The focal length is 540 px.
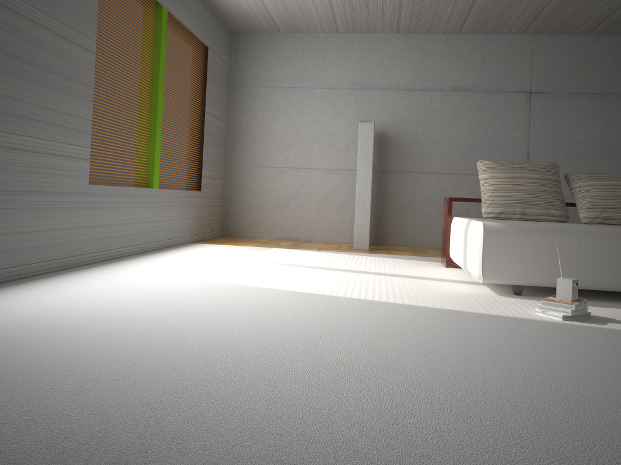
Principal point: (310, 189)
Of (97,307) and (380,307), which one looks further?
(380,307)

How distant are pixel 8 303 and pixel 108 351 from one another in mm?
1117

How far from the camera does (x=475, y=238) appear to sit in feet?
13.2

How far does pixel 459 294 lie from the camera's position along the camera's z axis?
12.5 feet

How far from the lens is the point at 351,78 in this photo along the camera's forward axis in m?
8.01

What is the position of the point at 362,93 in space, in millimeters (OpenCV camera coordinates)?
(781, -1434, 7983)

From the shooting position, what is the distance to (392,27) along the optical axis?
7672 millimetres

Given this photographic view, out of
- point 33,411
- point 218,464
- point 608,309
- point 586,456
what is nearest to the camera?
point 218,464

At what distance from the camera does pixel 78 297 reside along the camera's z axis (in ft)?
10.1

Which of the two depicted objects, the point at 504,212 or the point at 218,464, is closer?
the point at 218,464

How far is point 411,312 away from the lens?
3.12m

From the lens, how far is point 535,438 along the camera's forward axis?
4.83 ft

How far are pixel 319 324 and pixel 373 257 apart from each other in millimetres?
3452

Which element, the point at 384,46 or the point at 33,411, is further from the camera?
the point at 384,46

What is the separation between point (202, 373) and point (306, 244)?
559 centimetres

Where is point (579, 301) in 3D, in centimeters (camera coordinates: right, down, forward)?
(160, 67, 320)

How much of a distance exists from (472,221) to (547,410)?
273 cm

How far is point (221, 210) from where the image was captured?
8117 millimetres

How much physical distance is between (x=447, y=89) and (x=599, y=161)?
2346mm

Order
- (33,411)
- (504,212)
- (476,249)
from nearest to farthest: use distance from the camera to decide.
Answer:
(33,411), (476,249), (504,212)

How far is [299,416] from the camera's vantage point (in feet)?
5.09

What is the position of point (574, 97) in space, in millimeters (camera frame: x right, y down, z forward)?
(3739, -1315, 7607)

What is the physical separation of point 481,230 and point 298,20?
478 centimetres
